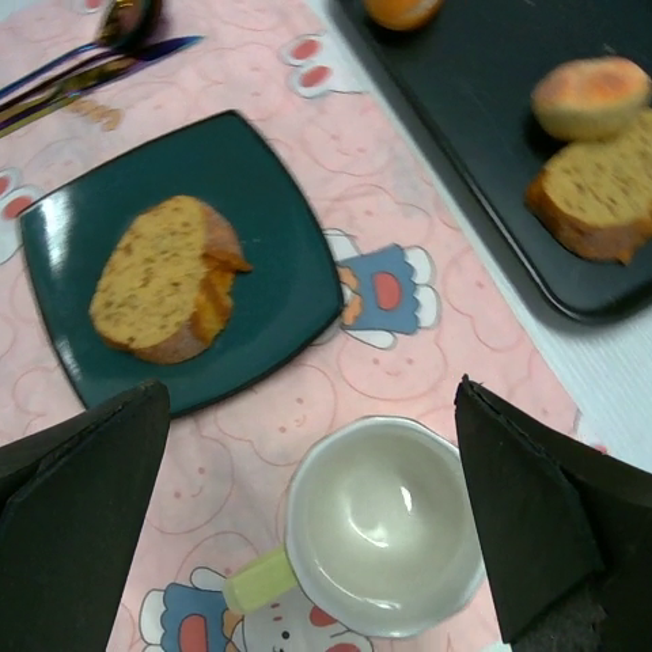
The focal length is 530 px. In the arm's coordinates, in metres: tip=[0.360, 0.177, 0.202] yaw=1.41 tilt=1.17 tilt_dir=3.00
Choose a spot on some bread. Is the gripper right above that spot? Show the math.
Bread: pixel (607, 196)
Spot straight below the gripper: (338, 446)
Offset right in the image ~ 0.169 m
Offset up in the image ~ 0.152 m
Image right, in the arm's axes = (cos(yaw), sin(yaw)) = (cos(1.41), sin(1.41)) = (0.160, 0.987)
Image up, in the arm's axes = (-sin(yaw), cos(yaw)) = (-0.987, 0.160)
Move = offset right * image right + offset up * image up = 0.169 * (0.160, 0.987) + 0.152 * (-0.987, 0.160) = (-0.123, 0.191) m
Target = tip + move = (0.360, 0.177) + (-0.123, 0.191) = (0.237, 0.368) m
Distance to move = sqrt((-0.123)**2 + 0.191**2) = 0.227 m
Lined up (within 0.02 m)? 0.227 >= 0.02, so no
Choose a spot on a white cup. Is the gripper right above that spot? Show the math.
White cup: pixel (398, 512)
Spot straight below the gripper: (338, 446)
Offset right in the image ~ 0.034 m
Offset up in the image ~ -0.037 m
Image right, in the arm's axes = (cos(yaw), sin(yaw)) = (cos(1.41), sin(1.41)) = (0.160, 0.987)
Image up, in the arm's axes = (-sin(yaw), cos(yaw)) = (-0.987, 0.160)
Move = offset right * image right + offset up * image up = 0.034 * (0.160, 0.987) + (-0.037) * (-0.987, 0.160) = (0.042, 0.028) m
Target = tip + move = (0.360, 0.177) + (0.042, 0.028) = (0.402, 0.205) m
Distance to move = sqrt(0.042**2 + 0.028**2) = 0.050 m
Lined up (within 0.02 m)? 0.050 >= 0.02, so no
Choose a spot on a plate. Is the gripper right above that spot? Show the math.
Plate: pixel (218, 162)
Spot straight below the gripper: (338, 446)
Offset right in the image ~ -0.082 m
Offset up in the image ~ 0.187 m
Image right, in the arm's axes = (cos(yaw), sin(yaw)) = (cos(1.41), sin(1.41)) = (0.160, 0.987)
Image up, in the arm's axes = (-sin(yaw), cos(yaw)) = (-0.987, 0.160)
Move = offset right * image right + offset up * image up = -0.082 * (0.160, 0.987) + 0.187 * (-0.987, 0.160) = (-0.198, -0.051) m
Target = tip + move = (0.360, 0.177) + (-0.198, -0.051) = (0.162, 0.126) m
Distance to move = sqrt((-0.198)**2 + (-0.051)**2) = 0.204 m
Lined up (within 0.02 m)? 0.204 >= 0.02, so no
